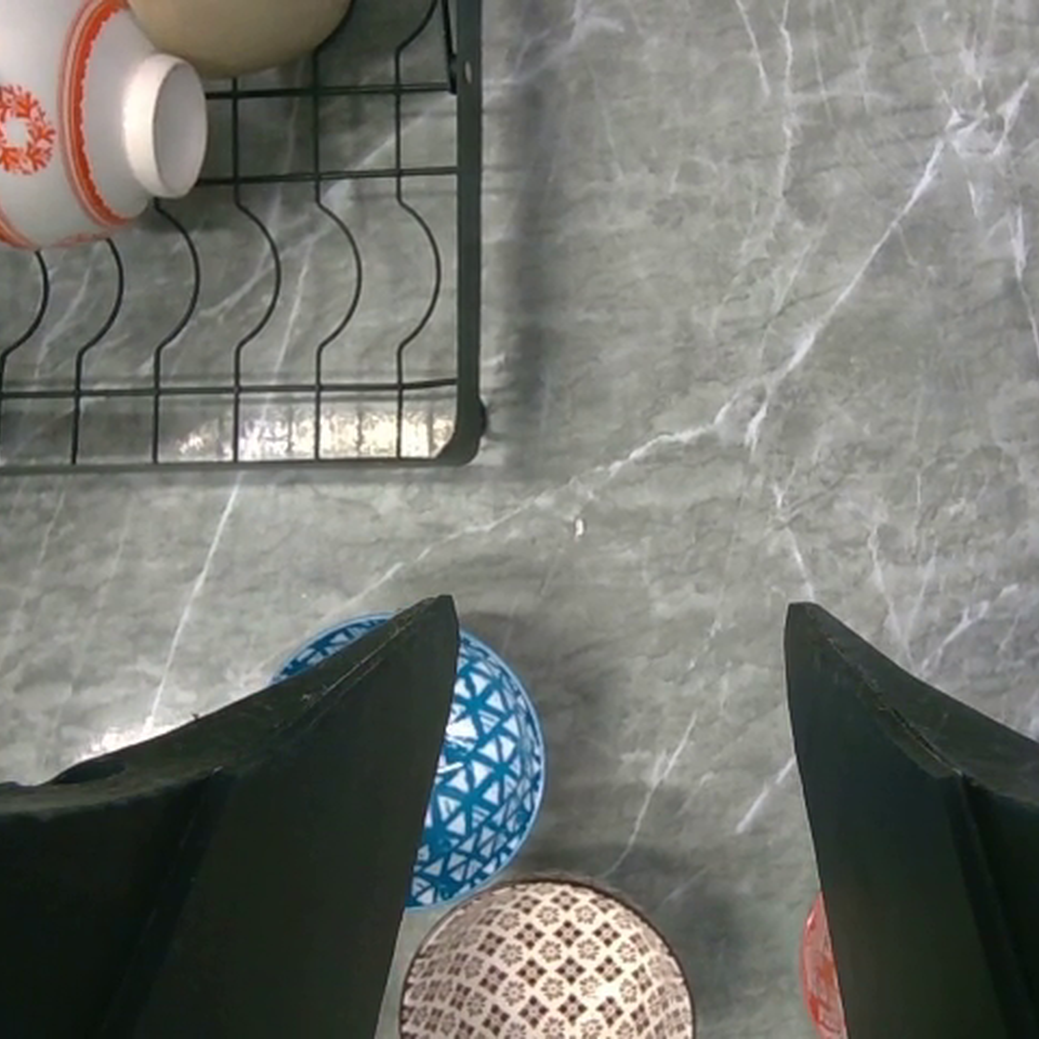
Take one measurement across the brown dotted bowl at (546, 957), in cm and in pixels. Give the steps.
True size ≈ 10.2 cm
Edge pixels: (416, 957), (676, 957)
Size in pixels = 676 − 416 = 260 px
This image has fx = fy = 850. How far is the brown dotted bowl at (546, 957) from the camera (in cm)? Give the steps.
Distance = focal length × true size ÷ size in pixels = 850 × 10.2 ÷ 260 = 33.3 cm
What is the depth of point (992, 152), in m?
0.381
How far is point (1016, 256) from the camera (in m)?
0.382
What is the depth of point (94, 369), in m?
0.387
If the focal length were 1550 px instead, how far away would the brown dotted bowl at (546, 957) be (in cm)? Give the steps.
Distance = focal length × true size ÷ size in pixels = 1550 × 10.2 ÷ 260 = 60.8 cm
